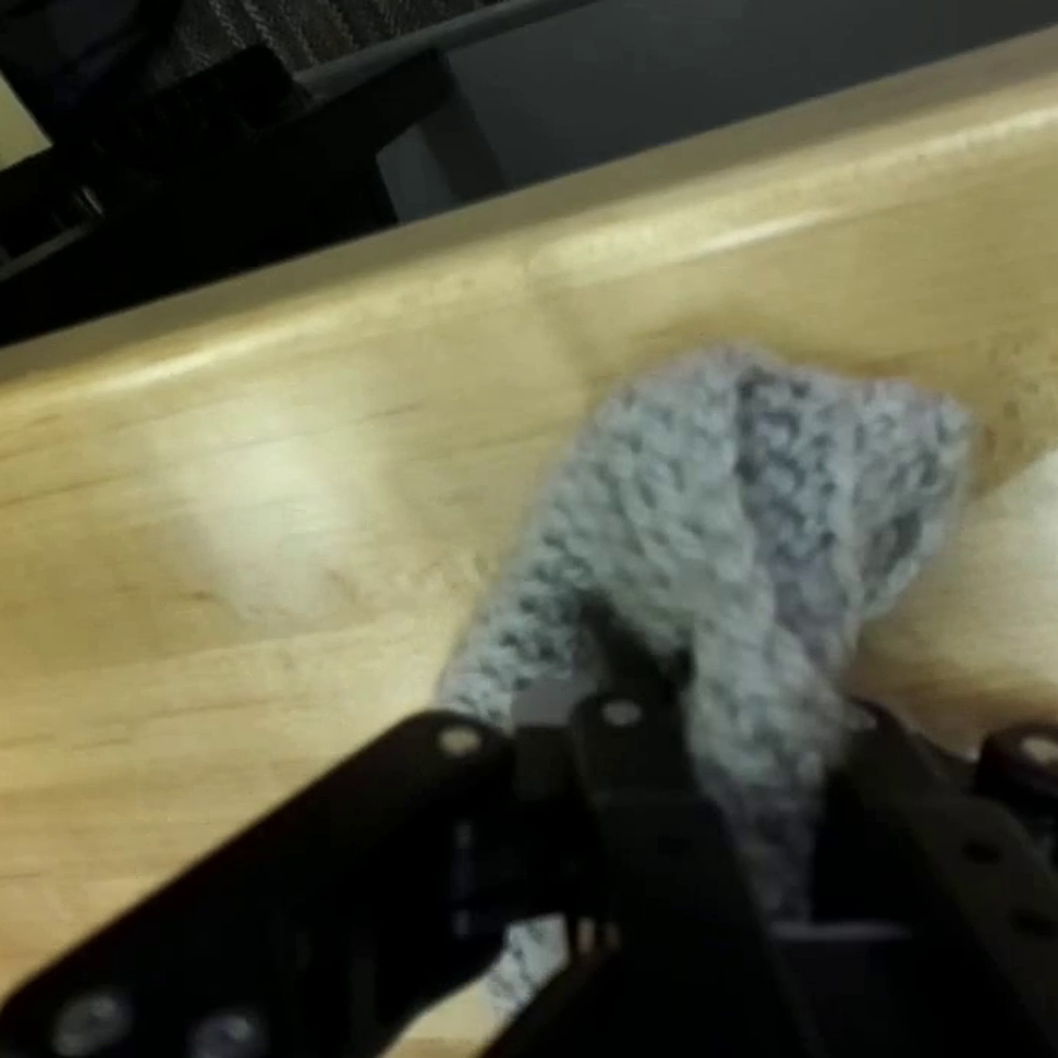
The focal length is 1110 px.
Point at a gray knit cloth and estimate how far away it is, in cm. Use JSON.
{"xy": [741, 513], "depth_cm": 13.0}
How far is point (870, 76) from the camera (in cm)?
100.5
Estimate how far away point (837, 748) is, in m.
0.121
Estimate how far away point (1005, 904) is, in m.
0.089
